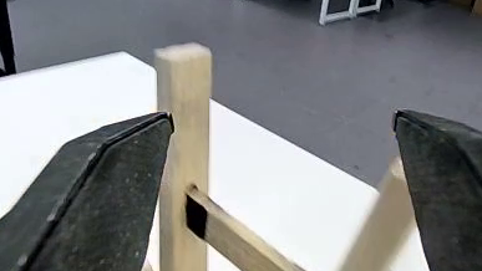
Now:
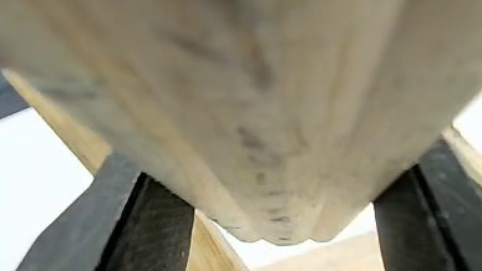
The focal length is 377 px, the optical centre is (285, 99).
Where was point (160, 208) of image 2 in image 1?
on the gripper
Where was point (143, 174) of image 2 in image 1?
on the gripper
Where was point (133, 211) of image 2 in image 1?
on the gripper
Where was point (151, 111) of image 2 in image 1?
out of view
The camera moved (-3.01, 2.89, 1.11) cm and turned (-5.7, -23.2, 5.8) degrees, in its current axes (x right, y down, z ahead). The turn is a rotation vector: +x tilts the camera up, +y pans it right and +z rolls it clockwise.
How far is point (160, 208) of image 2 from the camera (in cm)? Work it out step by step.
In image 1: it moves with the camera, so can't triangulate
Depth by eye ≈ 7.0 cm
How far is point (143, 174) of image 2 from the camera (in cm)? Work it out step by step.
In image 1: it moves with the camera, so can't triangulate
Depth by eye ≈ 6.8 cm
